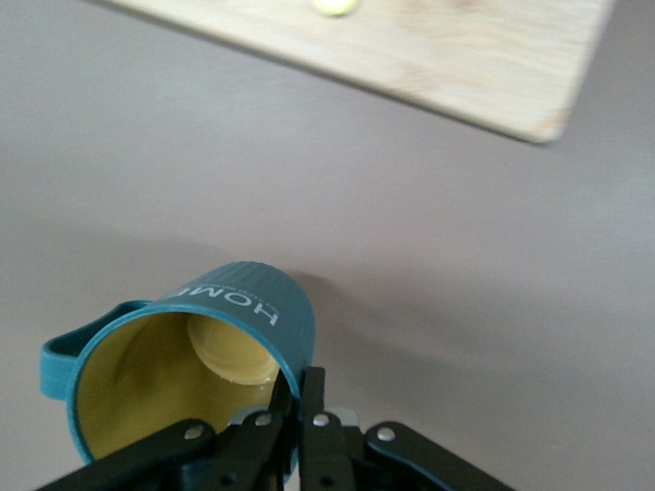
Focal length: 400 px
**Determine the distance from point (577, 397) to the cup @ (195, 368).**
Around 10.6 inches.

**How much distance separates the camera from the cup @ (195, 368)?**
Around 8.4 inches.

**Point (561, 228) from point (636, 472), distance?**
Around 7.7 inches.

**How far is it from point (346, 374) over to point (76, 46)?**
Around 11.8 inches.

